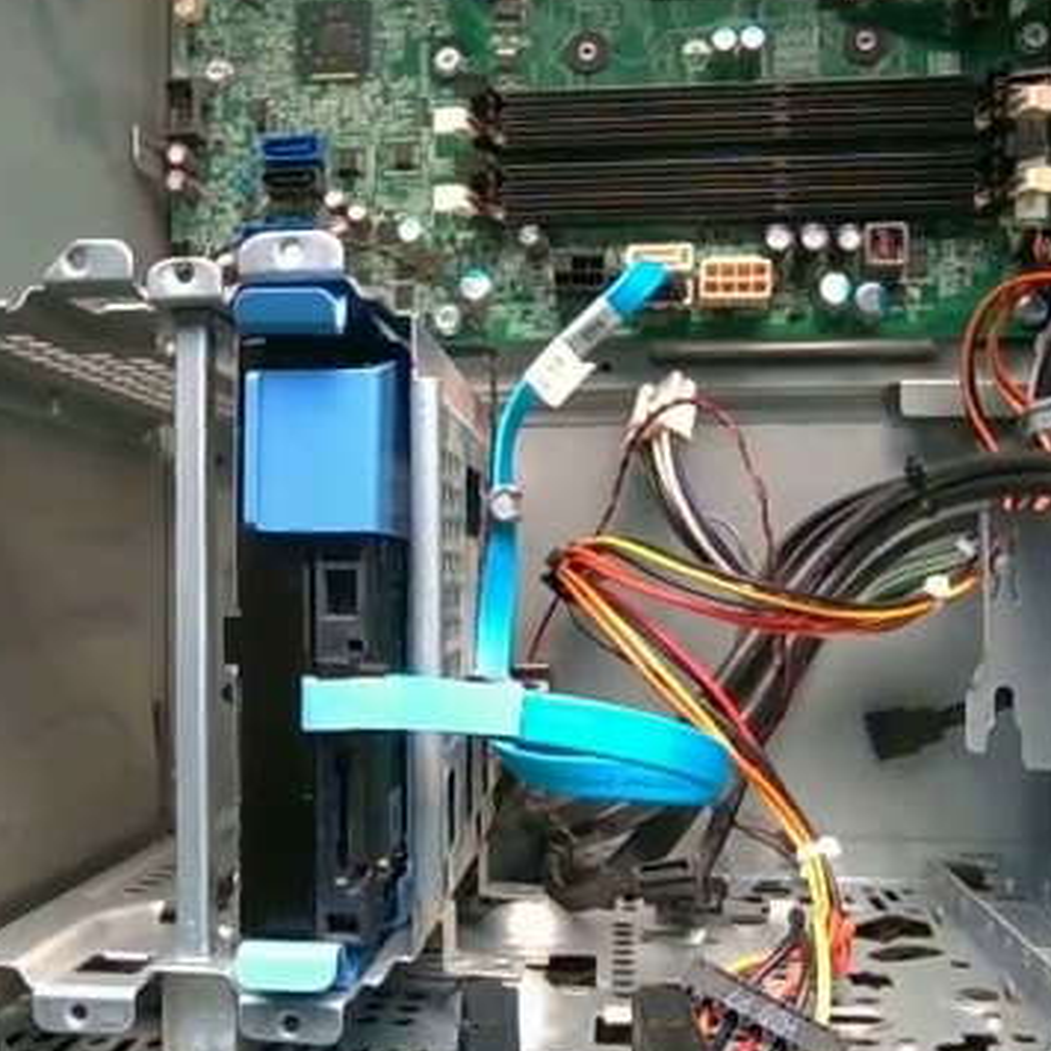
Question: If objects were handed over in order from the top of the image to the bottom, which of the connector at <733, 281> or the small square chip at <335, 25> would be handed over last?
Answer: The connector.

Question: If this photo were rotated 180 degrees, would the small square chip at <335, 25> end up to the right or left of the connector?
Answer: Right.

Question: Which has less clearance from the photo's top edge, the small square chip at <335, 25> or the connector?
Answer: The small square chip.

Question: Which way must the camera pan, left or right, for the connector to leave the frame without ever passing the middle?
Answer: Left.

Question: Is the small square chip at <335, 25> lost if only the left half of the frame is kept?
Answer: No.

